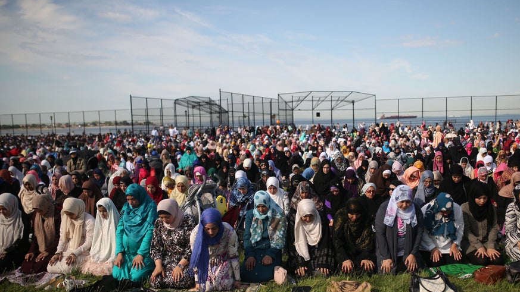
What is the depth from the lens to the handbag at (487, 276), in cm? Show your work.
Opposite edges: (473, 274), (505, 274)
Real span across the line of sight ≈ 37.6 cm
Apparent span = 505 - 473 = 32 px
Focal length ≈ 370 px
Distance = focal length · real span / apparent span = 370 · 37.6 / 32 = 434.8 cm
